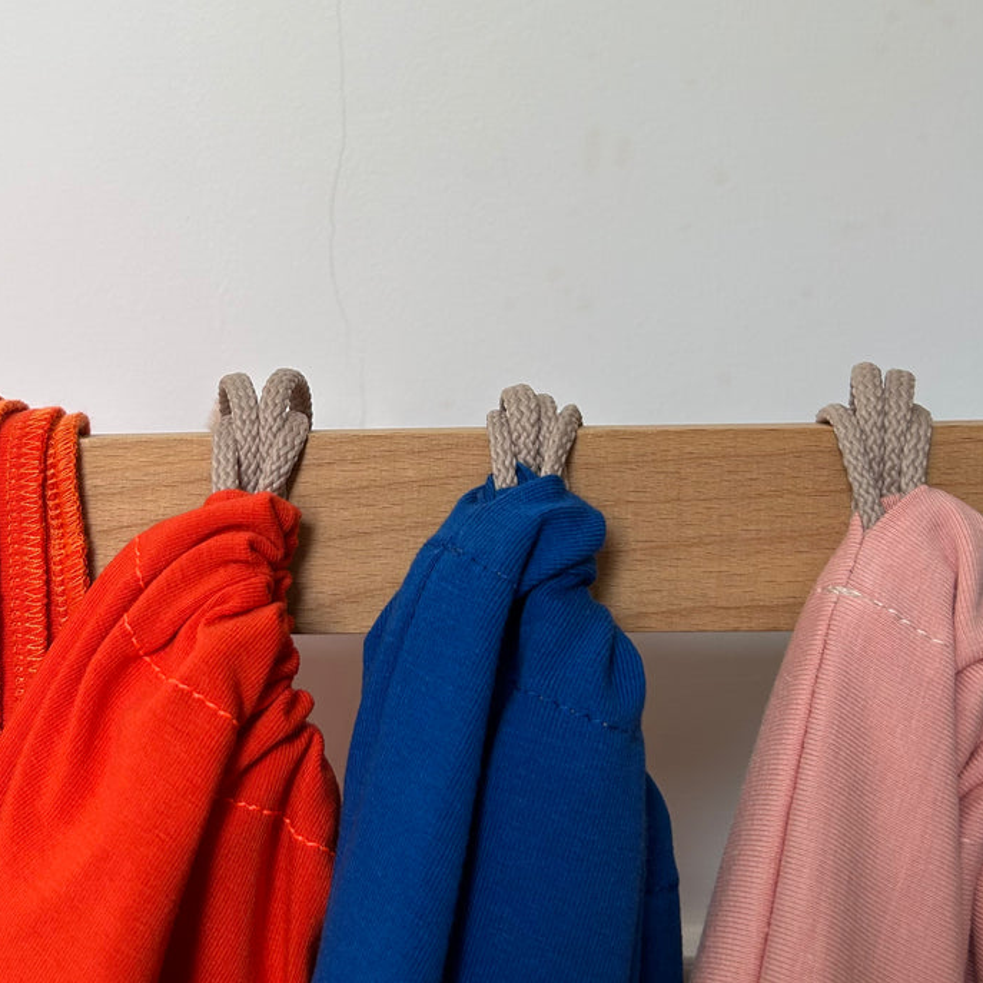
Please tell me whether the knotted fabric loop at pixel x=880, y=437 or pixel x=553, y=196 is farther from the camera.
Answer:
pixel x=553, y=196
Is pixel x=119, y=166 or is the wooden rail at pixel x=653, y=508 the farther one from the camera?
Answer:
pixel x=119, y=166
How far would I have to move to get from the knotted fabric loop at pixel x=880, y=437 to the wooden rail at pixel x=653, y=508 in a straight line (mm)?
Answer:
77
